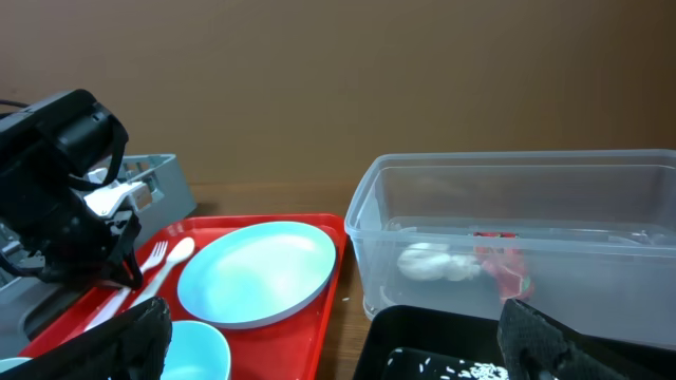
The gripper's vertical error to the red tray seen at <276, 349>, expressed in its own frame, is 190 mm down.
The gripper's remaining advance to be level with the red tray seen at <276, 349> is 148 mm.
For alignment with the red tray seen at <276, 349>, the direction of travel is left.
